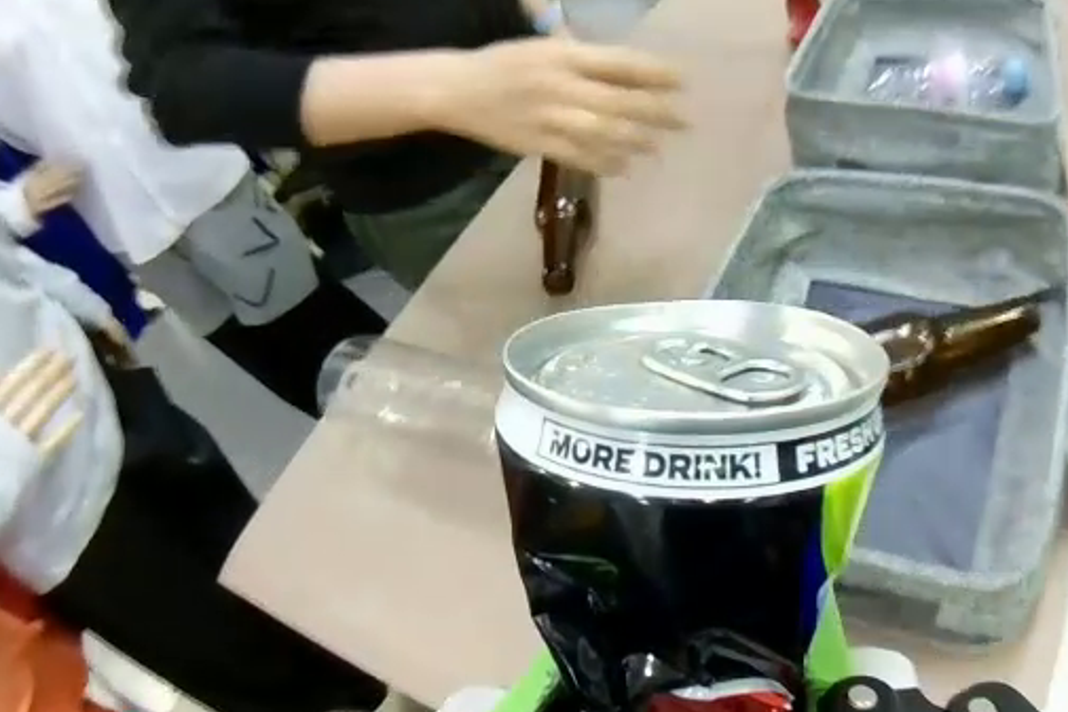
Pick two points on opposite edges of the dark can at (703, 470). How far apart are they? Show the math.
Actual size ≈ 5.9 cm
Opposite edges: (677, 303), (735, 677)
Apparent size = sqrt((735 - 677)^2 + (677 - 303)^2) = 378 px
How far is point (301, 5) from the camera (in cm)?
64.2
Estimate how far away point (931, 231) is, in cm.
48.9
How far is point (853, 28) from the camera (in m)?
0.678
